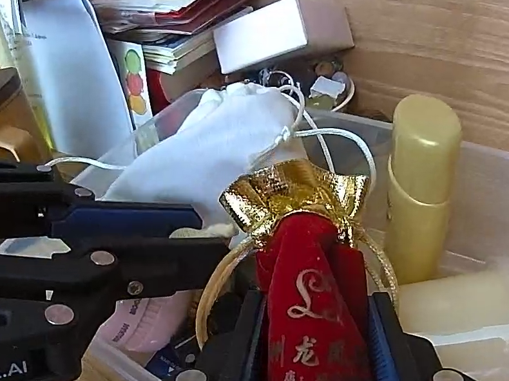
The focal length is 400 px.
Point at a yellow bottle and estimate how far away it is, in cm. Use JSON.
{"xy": [426, 127], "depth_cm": 13.2}
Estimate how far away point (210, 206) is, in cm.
16.0
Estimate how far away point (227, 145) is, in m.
0.16
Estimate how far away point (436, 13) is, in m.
0.24
